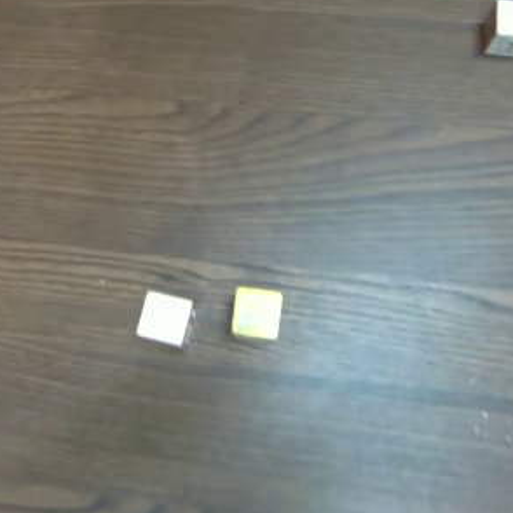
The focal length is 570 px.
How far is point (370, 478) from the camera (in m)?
0.362
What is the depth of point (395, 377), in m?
0.377
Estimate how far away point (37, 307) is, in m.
0.401
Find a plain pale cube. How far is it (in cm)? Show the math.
Location: (164, 318)
Endpoints: (140, 313), (192, 326)
Apparent size = √((192 - 140)² + (326 - 313)²) = 54 px
Physical size ≈ 3.5 cm
Depth = focal length × physical size / apparent size = 570 × 3.5 / 54 = 36.9 cm
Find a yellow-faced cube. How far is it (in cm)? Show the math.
Location: (257, 314)
Endpoints: (253, 338), (259, 288)
Apparent size = √((259 - 253)² + (338 - 288)²) = 50 px
Physical size ≈ 3.2 cm
Depth = focal length × physical size / apparent size = 570 × 3.2 / 50 = 36.5 cm
